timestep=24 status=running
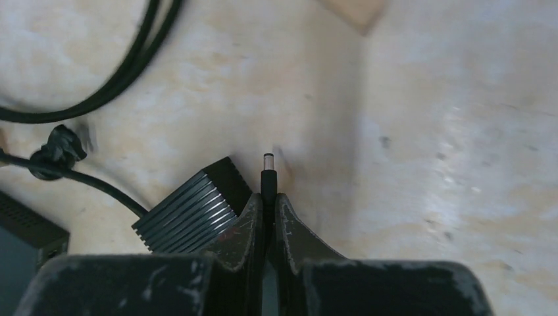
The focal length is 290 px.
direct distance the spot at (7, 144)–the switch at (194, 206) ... 19.3cm
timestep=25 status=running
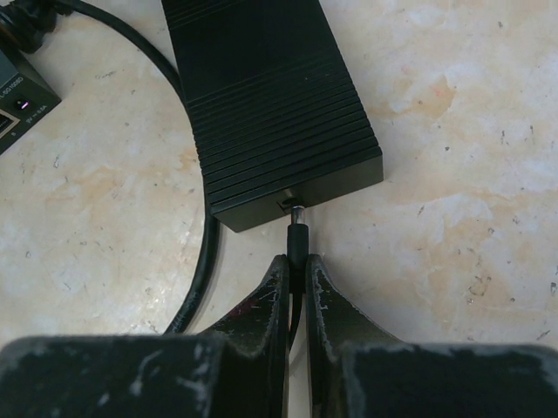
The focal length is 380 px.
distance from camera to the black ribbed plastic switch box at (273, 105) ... 14.7cm
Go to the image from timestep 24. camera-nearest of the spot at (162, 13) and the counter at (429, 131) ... the counter at (429, 131)
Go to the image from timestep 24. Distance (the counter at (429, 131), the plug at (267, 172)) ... 7.9cm
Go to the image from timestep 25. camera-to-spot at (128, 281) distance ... 17.0cm
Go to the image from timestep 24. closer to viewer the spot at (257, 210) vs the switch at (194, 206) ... the spot at (257, 210)
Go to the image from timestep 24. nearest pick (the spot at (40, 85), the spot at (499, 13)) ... the spot at (499, 13)
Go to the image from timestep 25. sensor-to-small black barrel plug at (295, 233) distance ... 14.5cm
